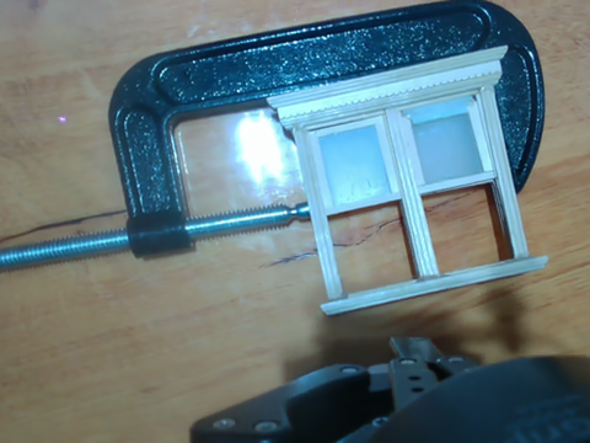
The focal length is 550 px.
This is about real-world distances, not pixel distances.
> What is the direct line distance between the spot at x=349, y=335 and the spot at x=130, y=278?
6.3 in
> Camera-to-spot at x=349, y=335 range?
15.6 in
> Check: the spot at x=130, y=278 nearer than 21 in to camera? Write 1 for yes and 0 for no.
1
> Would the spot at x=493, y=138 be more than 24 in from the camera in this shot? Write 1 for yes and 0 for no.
0
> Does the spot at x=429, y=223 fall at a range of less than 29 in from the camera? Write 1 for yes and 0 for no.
1
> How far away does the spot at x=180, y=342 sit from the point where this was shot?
15.7 in
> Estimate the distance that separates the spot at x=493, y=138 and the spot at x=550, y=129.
2.3 in
